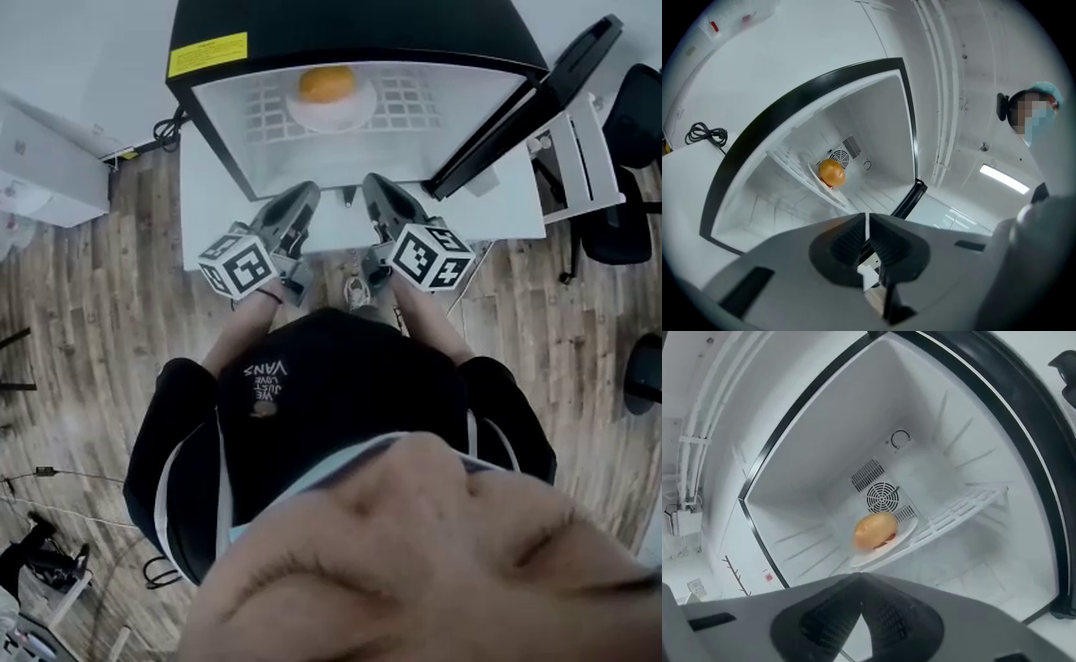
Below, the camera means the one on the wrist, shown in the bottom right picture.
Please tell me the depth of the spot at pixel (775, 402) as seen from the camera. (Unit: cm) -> approx. 103.0 cm
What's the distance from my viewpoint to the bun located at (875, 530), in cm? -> approx. 25.0 cm
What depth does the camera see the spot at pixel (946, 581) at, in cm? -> approx. 28.7 cm
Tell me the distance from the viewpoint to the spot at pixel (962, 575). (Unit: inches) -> approx. 10.5 in
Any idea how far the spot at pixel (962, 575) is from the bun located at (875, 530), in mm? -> approx. 234 mm
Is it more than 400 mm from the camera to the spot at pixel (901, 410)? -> no
